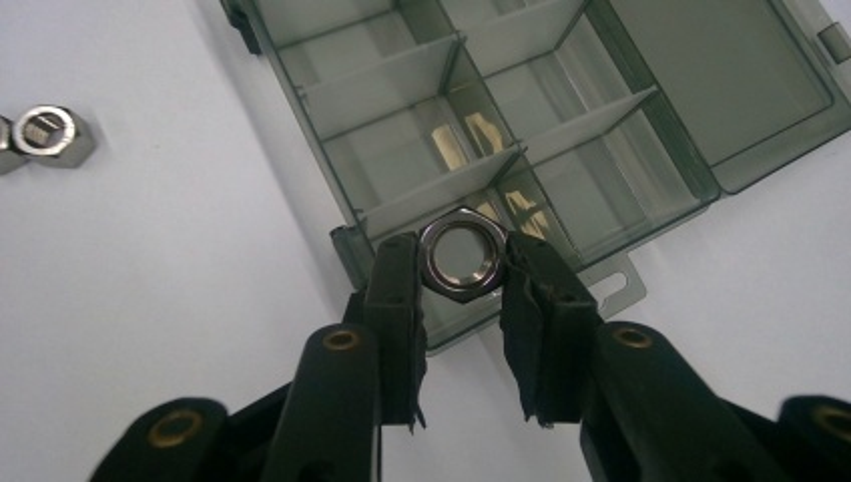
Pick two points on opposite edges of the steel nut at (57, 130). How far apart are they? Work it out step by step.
Physical span: about 2.2 cm
Edge pixels: (34, 161), (71, 113)
Apparent span = sqrt((71 - 34)^2 + (161 - 113)^2) = 61 px
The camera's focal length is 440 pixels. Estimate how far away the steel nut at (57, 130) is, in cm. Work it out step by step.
Distance from the camera = focal length * physical span / apparent span = 440 * 2.2 / 61 = 15.9 cm
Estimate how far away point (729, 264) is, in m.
0.205
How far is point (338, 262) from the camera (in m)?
0.180
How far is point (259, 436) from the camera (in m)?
0.063
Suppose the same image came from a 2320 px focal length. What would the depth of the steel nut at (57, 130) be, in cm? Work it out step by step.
Distance from the camera = focal length * physical span / apparent span = 2320 * 2.2 / 61 = 83.7 cm
